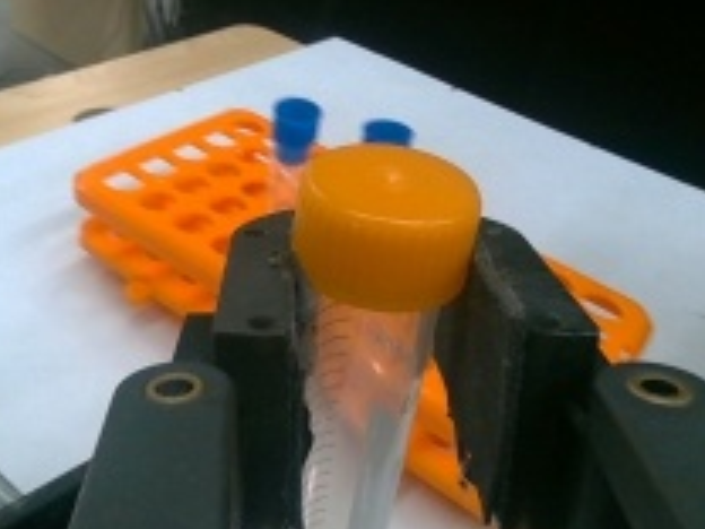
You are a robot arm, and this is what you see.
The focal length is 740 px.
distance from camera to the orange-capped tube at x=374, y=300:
9 cm
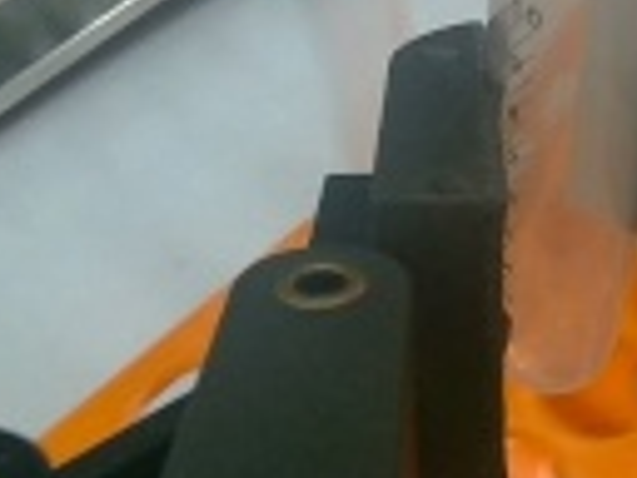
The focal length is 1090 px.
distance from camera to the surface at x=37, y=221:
28 cm
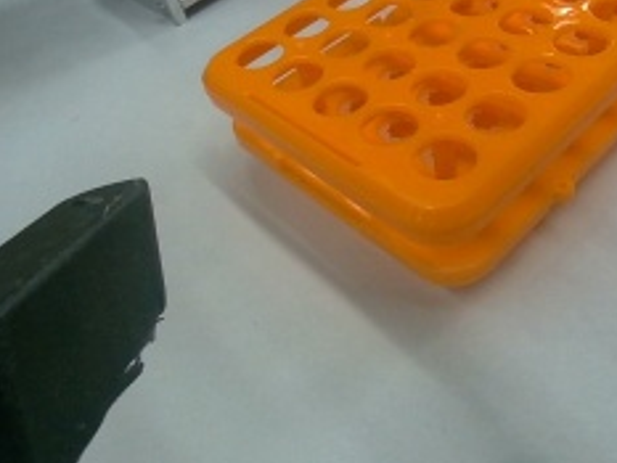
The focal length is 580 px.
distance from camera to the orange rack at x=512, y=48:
18 cm
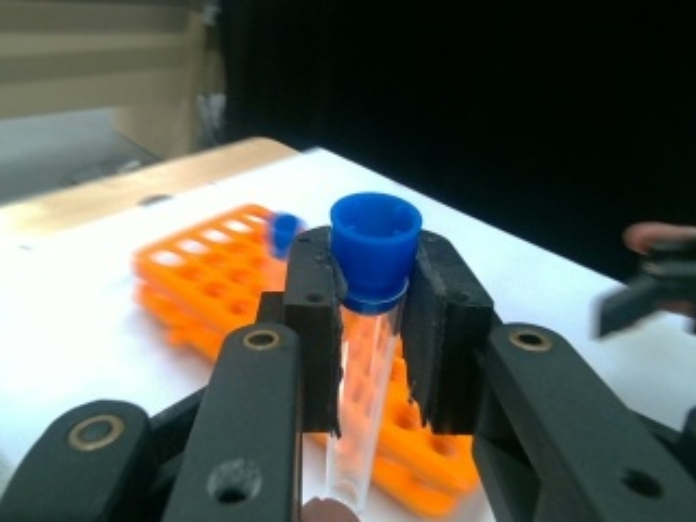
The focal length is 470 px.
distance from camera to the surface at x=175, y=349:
31 cm
